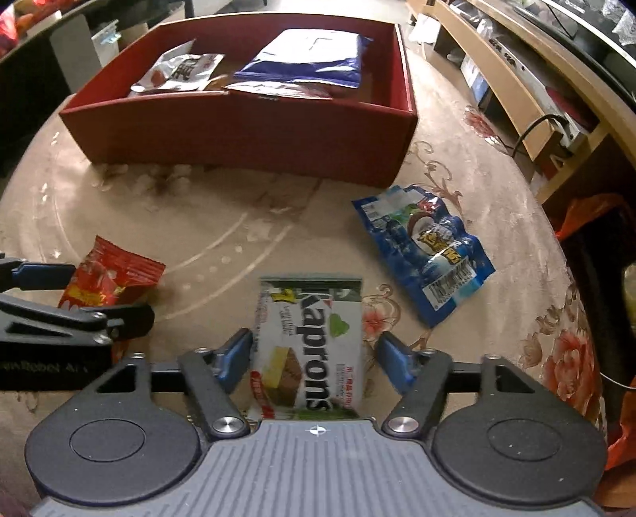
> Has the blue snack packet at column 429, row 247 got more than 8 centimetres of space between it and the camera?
yes
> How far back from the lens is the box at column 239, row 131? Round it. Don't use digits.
seventeen centimetres
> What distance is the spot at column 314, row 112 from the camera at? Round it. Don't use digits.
fifteen centimetres
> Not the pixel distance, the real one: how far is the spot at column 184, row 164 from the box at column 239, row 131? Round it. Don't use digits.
seven centimetres
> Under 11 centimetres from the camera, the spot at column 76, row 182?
no
